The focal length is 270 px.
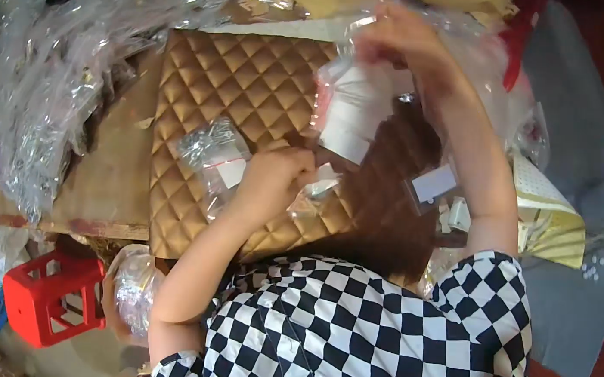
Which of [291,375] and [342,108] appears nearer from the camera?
[291,375]

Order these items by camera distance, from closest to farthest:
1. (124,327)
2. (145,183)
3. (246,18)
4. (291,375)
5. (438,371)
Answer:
1. (438,371)
2. (291,375)
3. (145,183)
4. (246,18)
5. (124,327)

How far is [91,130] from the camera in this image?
1.356 ft

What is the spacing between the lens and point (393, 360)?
0.626 ft

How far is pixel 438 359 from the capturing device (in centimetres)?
17.3

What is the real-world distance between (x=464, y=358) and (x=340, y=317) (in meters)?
0.14

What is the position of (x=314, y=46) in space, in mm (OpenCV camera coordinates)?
(25, -262, 438)

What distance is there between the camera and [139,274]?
604mm

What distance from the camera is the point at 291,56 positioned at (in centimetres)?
43.4

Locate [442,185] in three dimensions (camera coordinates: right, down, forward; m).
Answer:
(0.256, -0.012, 0.437)

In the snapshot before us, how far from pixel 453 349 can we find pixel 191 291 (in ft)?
1.01

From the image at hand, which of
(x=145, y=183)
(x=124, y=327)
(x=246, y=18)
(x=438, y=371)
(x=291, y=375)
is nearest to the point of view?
(x=438, y=371)

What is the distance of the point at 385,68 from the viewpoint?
0.43 m

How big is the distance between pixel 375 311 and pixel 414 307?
0.04 m

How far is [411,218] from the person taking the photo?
43.8 cm

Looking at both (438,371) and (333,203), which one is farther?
(333,203)

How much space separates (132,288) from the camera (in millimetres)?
593

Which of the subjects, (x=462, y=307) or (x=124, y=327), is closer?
(x=462, y=307)

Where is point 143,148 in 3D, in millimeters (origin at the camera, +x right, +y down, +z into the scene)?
(-281, -79, 410)

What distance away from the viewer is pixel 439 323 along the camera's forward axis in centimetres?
20.6

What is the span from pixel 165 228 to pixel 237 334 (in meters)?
0.23

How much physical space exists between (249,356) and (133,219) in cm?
31.6

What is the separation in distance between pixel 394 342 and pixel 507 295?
12.5cm
